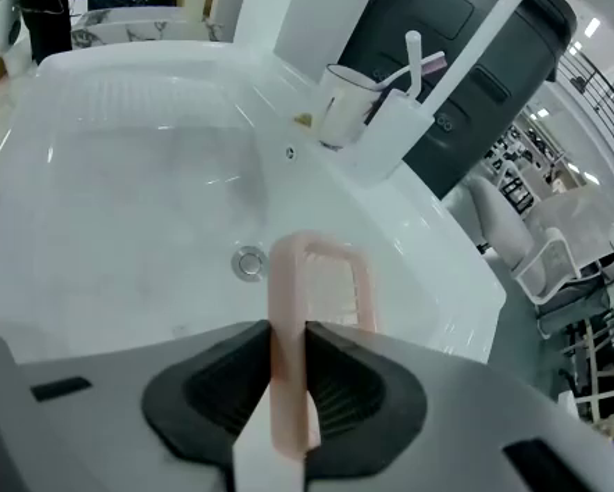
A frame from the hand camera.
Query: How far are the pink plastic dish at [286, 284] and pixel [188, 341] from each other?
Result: About 5.6 cm, straight-line.
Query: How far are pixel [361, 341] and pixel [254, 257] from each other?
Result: About 26.7 cm, straight-line.
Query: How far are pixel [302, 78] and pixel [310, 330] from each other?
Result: About 42.1 cm, straight-line.
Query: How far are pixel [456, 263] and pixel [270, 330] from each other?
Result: About 24.3 cm, straight-line.
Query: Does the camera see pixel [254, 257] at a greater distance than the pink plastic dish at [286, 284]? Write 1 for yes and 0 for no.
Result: 1
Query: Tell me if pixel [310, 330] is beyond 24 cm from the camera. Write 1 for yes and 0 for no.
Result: 0
